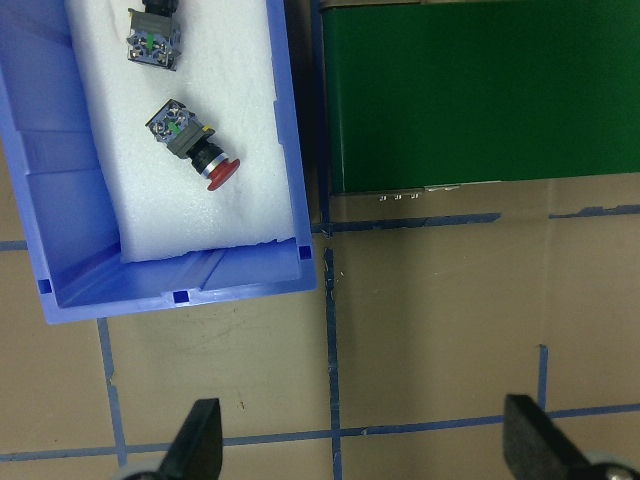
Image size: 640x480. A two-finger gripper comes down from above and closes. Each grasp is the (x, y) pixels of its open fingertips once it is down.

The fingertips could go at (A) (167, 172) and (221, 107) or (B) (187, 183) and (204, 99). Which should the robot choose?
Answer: A

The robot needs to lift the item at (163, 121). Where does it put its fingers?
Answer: [[176, 168], [221, 120]]

